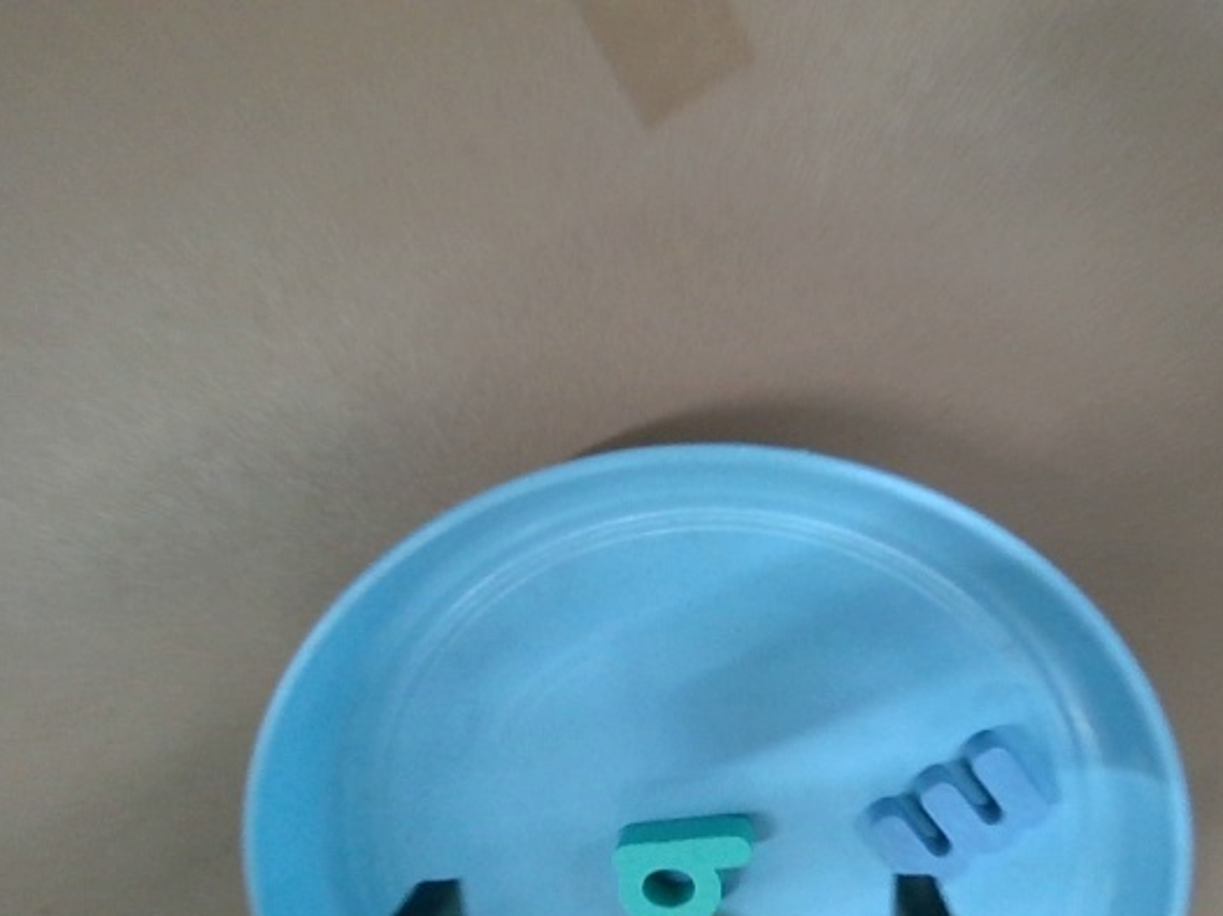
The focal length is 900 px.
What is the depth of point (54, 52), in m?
0.162
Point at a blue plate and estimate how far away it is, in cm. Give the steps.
Pixel: (675, 628)
Edges: (249, 781), (1182, 781)
Size in pixels = 1182 - 249 = 933 px
Physical size ≈ 18.5 cm
Distance = focal length × physical size / size in pixels = 900 × 18.5 / 933 = 17.8 cm
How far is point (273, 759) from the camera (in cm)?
17.9
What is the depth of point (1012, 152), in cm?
16.5
